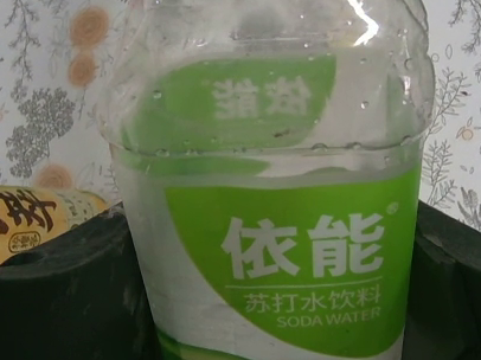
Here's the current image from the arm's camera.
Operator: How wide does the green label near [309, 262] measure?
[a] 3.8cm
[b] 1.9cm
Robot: a
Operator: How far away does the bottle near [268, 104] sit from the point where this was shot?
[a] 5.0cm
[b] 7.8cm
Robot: b
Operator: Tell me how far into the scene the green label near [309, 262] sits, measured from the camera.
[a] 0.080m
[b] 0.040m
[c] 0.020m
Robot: a
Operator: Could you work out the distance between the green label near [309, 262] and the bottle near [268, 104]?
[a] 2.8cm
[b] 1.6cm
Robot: a
